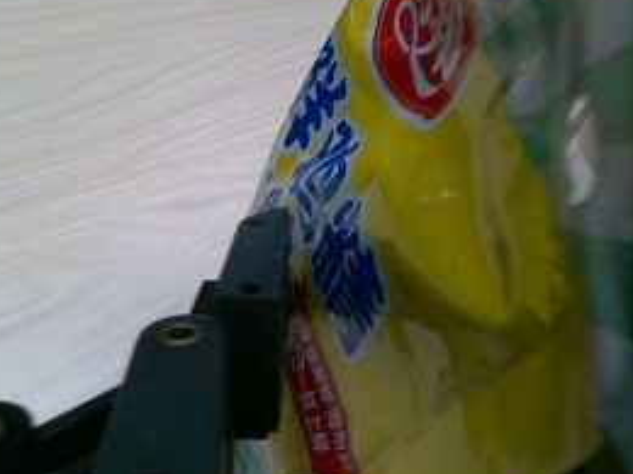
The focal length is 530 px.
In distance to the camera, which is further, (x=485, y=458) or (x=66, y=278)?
(x=66, y=278)

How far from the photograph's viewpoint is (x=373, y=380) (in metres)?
0.08

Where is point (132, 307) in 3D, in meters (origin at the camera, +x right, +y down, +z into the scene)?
(-0.083, 0.032, 0.237)

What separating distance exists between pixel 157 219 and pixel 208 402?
226mm

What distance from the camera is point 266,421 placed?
0.272ft

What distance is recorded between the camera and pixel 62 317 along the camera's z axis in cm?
22.6

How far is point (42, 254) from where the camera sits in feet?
0.80

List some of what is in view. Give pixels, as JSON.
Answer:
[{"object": "pouch", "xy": [439, 266]}]

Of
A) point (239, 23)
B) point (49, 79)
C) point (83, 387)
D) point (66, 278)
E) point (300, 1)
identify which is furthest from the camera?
point (300, 1)

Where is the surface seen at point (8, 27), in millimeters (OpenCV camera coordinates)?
(-200, -136, 347)

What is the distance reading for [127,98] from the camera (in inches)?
13.02

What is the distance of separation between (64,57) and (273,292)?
327 millimetres

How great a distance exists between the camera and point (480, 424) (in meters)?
0.07

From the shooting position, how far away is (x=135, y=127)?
31.5 cm

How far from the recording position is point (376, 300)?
0.08 meters

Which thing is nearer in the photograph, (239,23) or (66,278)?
(66,278)

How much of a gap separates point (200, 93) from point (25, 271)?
168 millimetres

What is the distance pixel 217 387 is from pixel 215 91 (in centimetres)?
32.0
